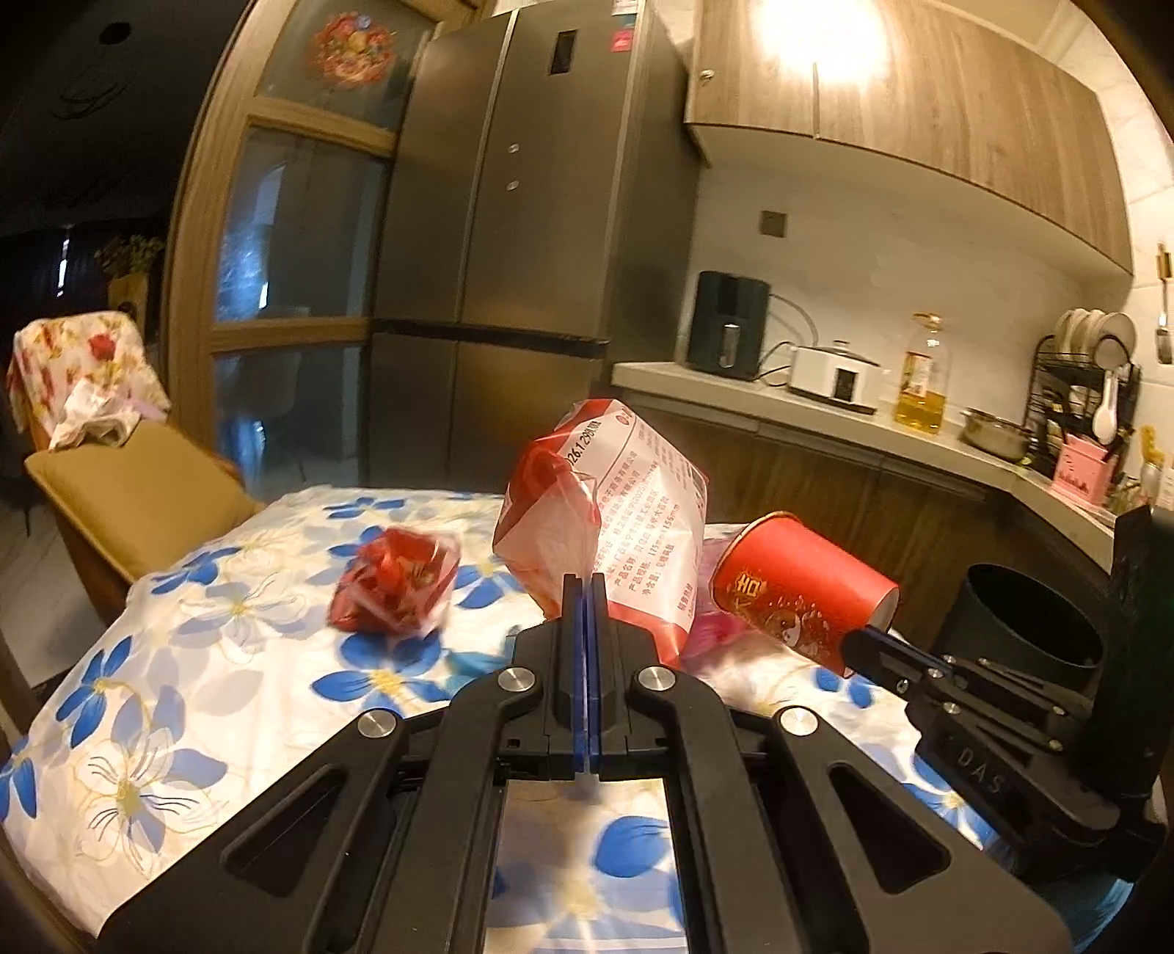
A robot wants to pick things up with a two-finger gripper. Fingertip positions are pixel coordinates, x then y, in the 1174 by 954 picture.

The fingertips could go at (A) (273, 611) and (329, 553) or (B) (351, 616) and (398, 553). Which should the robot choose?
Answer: B

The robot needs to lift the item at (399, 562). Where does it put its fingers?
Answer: [[346, 563], [459, 589]]

